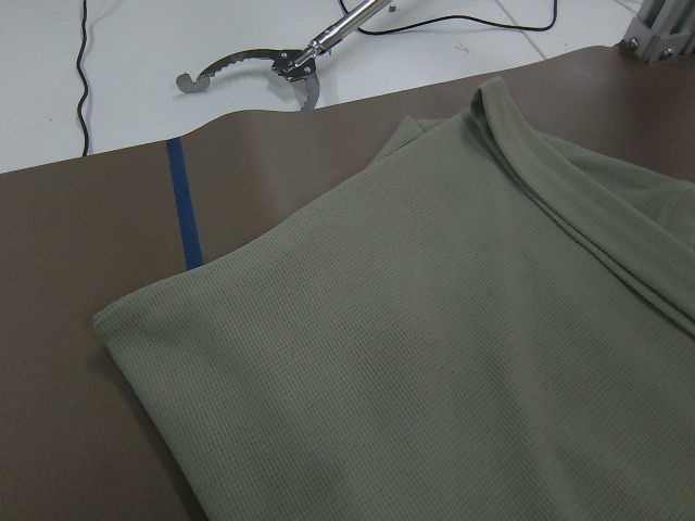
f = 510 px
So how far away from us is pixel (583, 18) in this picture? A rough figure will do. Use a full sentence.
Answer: Measured from the camera, pixel (583, 18) is 62cm away.
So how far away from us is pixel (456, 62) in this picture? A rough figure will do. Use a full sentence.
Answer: Measured from the camera, pixel (456, 62) is 58cm away.
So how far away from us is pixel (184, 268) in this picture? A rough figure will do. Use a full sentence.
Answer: Measured from the camera, pixel (184, 268) is 30cm away.
